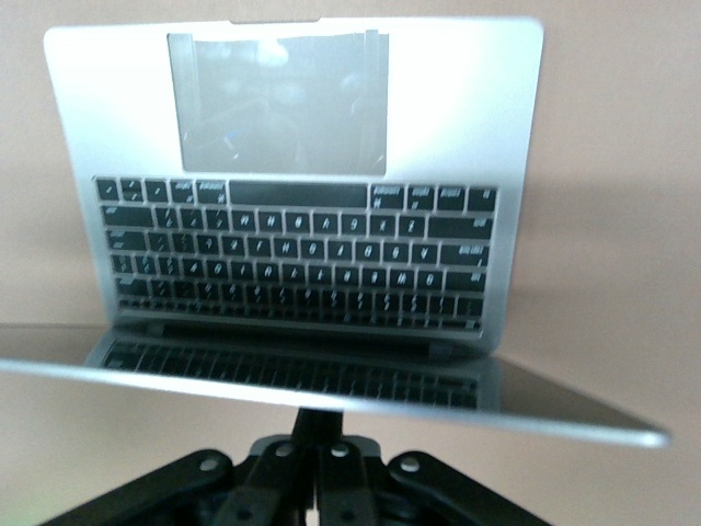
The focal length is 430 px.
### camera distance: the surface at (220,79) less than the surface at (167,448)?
Yes

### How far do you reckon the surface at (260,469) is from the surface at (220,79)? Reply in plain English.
As the crow flies, the surface at (260,469) to the surface at (220,79) is 0.233 metres.

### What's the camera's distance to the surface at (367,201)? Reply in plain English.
In camera coordinates, the surface at (367,201) has a depth of 0.275 metres.

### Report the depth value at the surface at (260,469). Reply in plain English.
Along the camera's viewing axis, the surface at (260,469) is 0.109 metres out.

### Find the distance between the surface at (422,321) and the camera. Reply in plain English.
The range from the camera to the surface at (422,321) is 0.300 metres.

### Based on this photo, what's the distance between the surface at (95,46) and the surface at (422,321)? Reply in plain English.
The surface at (95,46) and the surface at (422,321) are 0.279 metres apart.

